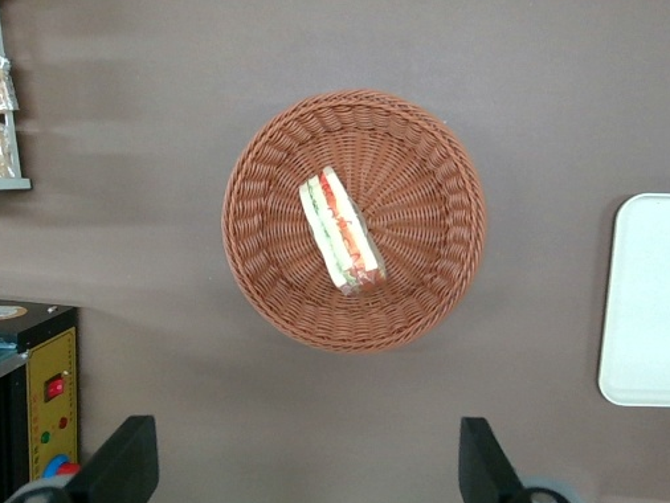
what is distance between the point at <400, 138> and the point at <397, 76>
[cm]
7.5 centimeters
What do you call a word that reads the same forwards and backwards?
A palindrome
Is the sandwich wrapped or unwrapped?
The sandwich is wrapped in clear plastic.
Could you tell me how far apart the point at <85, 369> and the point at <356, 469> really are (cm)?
38.3 centimeters
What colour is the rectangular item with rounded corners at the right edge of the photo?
It is white.
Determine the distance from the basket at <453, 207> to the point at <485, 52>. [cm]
18.3 centimeters
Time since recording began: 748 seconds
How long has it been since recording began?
748 seconds
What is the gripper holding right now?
The gripper isn't holding anything.
